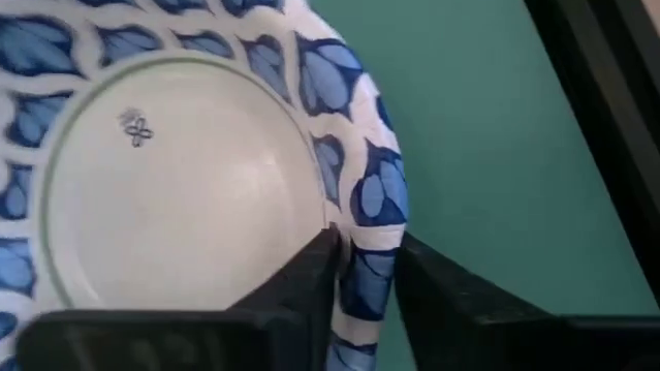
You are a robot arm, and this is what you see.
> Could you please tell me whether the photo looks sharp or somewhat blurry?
The photo looks somewhat blurry.
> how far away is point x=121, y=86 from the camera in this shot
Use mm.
131
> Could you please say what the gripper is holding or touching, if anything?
The gripper's dark fingers are at the rim of a blue-and-white patterned dish.
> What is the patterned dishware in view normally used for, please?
Holding or serving food
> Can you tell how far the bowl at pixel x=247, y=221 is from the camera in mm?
126
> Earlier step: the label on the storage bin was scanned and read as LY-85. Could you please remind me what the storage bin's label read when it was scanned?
The storage bin's label read LY-85.
